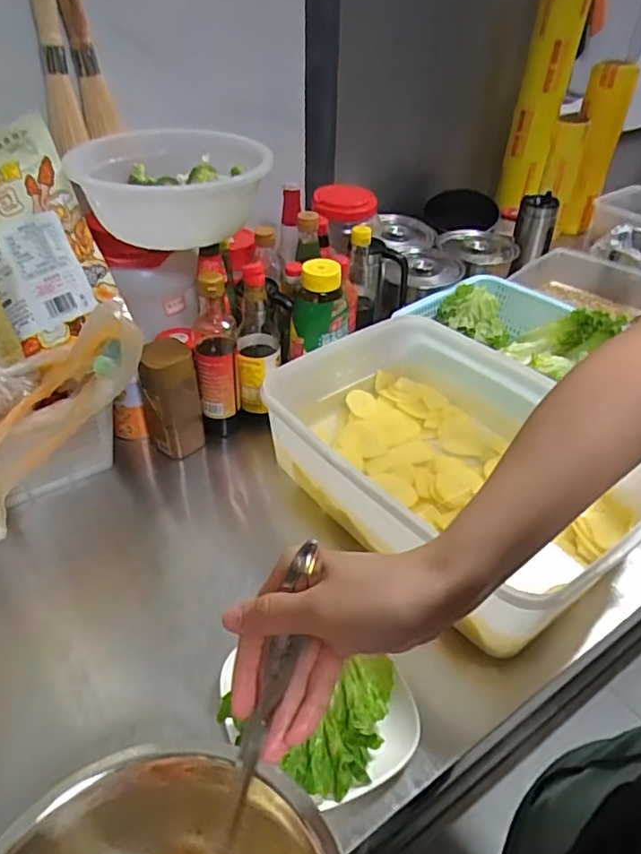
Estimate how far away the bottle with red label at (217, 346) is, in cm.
82.3
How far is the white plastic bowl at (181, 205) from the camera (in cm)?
79.7
